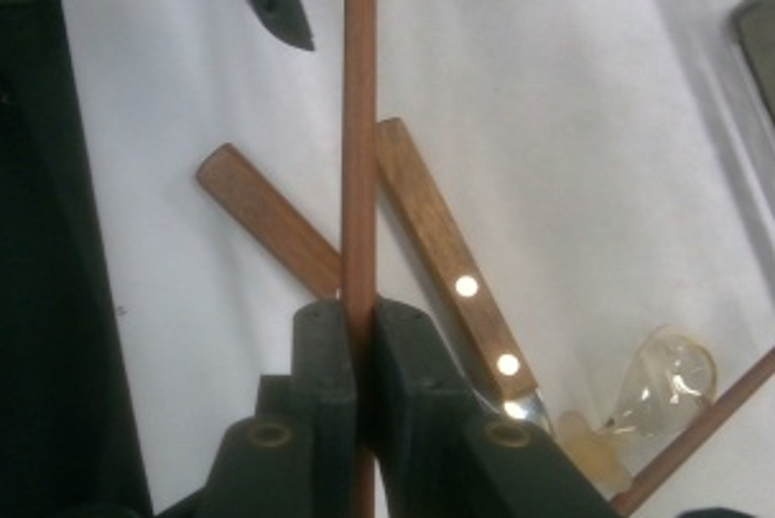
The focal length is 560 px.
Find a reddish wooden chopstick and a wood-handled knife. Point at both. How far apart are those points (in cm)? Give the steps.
Reddish wooden chopstick: at (715, 414), depth ≈ 18.2 cm
Wood-handled knife: at (411, 190), depth ≈ 17.6 cm
Gap across the image ≈ 12.5 cm
Depth gap = 18.2 − 17.6 = 0.6 cm
Total distance = √(gap across the image² + depth gap²) = √(12.5² + 0.6²) = 12.5 cm
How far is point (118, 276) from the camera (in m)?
0.175
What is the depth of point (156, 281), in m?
0.176
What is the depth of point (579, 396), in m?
0.180
